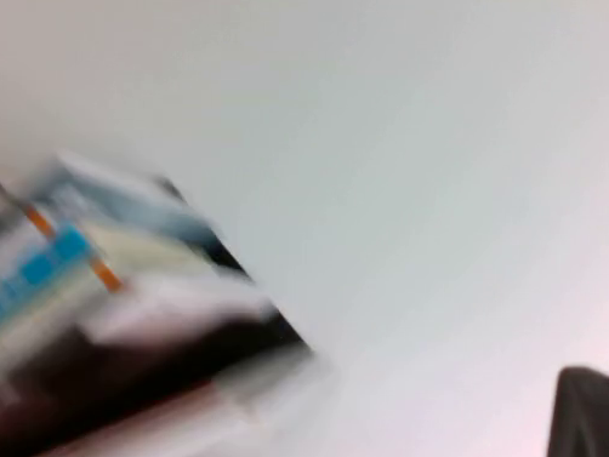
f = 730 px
### Find the depth of the point at (358, 239). Use cm.
46.0 centimeters

### Find the depth of the point at (494, 222). Use cm.
45.1 centimeters

### Find the depth of the point at (416, 255). Use cm.
45.6 centimeters

### Find the depth of the point at (334, 91). Use cm.
46.3 centimeters

### Find the depth of the point at (259, 141). Use cm.
46.8 centimeters

### Find the depth of the point at (459, 361). Use cm.
45.3 centimeters

